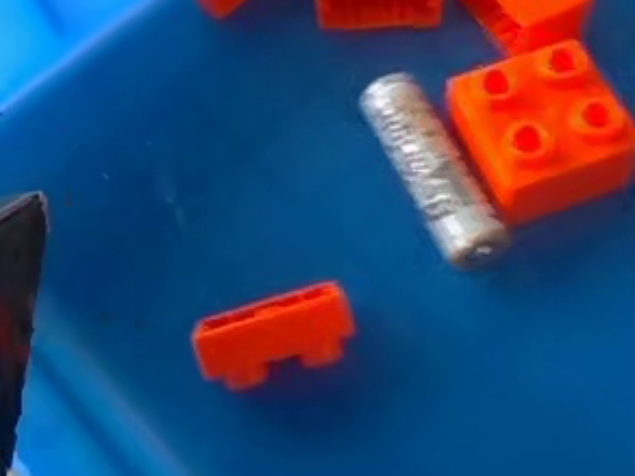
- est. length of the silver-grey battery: 5 cm
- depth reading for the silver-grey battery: 18 cm
